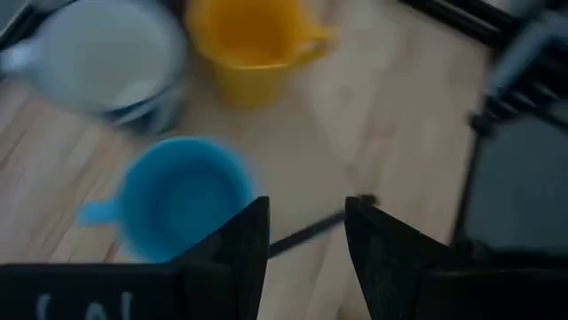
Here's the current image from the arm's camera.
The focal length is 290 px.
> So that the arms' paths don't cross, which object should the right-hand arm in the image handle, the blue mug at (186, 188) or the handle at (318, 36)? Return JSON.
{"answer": "the handle"}
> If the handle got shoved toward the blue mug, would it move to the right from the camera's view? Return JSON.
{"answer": "no"}
